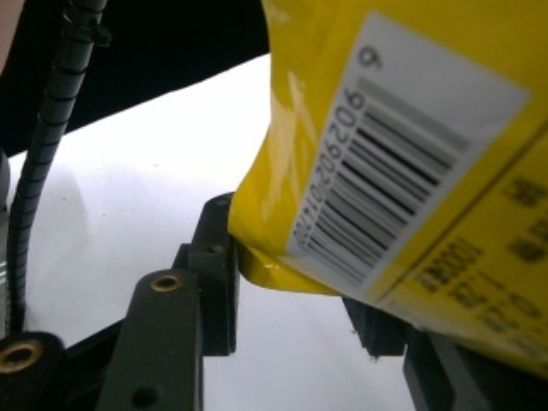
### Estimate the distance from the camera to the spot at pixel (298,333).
About 204 millimetres.

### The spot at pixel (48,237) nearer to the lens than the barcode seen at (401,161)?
no

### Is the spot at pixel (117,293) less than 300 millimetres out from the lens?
yes

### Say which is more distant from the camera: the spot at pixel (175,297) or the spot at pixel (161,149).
The spot at pixel (161,149) is further away.

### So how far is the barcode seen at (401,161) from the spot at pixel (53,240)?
Somewhere around 285 millimetres.

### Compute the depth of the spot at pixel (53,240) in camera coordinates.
266 millimetres, roughly.

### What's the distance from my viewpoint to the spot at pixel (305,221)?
Estimated at 63 millimetres.

